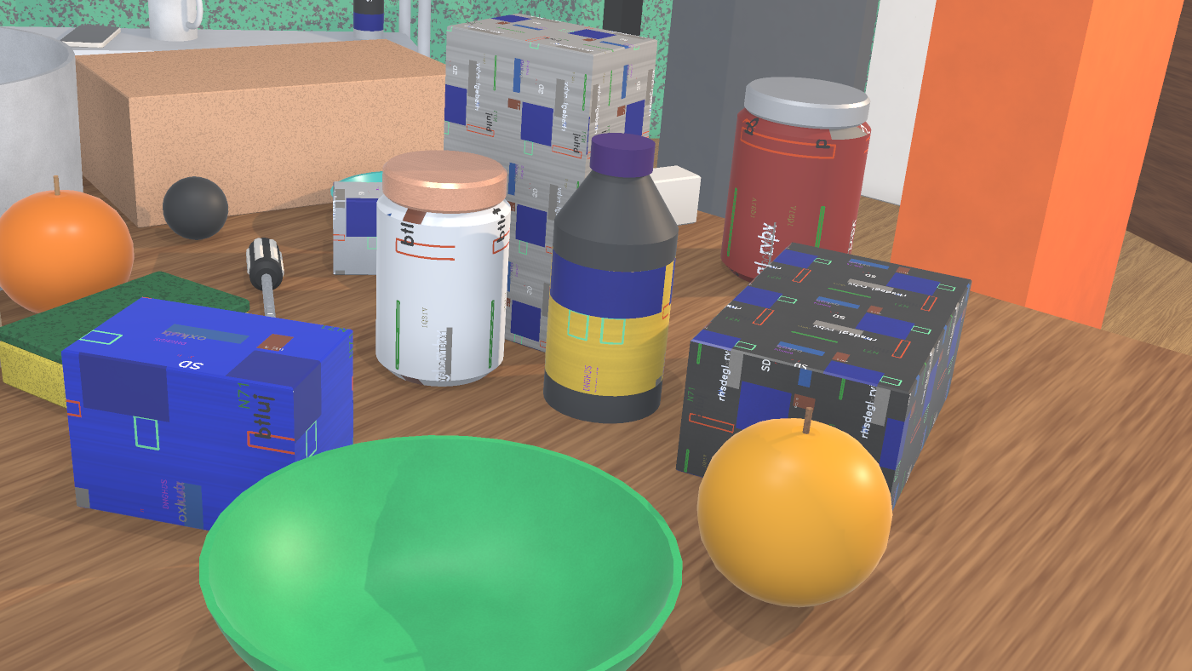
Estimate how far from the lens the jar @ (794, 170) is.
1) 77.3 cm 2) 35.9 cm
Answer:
1)
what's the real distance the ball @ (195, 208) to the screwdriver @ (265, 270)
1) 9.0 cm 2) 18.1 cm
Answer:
1)
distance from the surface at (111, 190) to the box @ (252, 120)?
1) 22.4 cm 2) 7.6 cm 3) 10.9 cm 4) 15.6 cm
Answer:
3)
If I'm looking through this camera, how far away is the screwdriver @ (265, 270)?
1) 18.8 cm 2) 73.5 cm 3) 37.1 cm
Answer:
2)
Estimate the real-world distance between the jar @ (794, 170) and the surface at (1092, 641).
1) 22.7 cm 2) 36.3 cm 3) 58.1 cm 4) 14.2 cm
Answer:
2)
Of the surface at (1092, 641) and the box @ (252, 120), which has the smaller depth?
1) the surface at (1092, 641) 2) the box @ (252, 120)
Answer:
1)
